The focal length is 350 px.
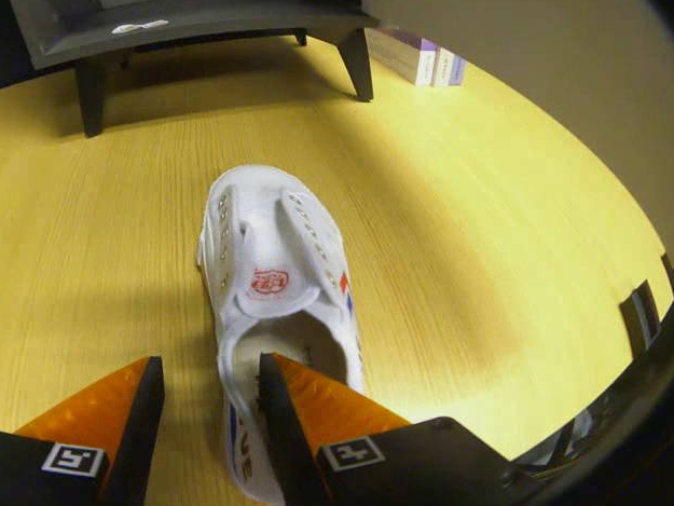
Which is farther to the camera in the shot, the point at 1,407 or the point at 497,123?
the point at 497,123

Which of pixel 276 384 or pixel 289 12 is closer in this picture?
pixel 276 384

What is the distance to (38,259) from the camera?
0.20 metres

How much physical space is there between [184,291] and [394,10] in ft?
0.99

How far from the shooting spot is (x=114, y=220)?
0.24 metres

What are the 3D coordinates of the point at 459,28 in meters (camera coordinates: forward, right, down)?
(0.182, 0.101, -0.159)

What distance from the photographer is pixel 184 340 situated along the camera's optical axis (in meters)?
0.19

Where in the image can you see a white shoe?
(278, 287)

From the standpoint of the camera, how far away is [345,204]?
27.4 cm

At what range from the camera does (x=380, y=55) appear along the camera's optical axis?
47.4 centimetres

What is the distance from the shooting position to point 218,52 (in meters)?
0.49

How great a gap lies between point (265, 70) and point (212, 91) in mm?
100

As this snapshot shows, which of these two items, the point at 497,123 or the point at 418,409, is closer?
the point at 418,409

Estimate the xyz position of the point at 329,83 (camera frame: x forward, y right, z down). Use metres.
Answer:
(0.418, 0.006, -0.250)

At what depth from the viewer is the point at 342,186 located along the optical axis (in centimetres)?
28.8

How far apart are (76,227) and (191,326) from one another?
0.15 meters

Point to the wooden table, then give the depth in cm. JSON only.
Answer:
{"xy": [28, 264], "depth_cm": 19.5}

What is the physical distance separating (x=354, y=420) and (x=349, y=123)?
0.33 metres

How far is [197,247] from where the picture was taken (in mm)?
217
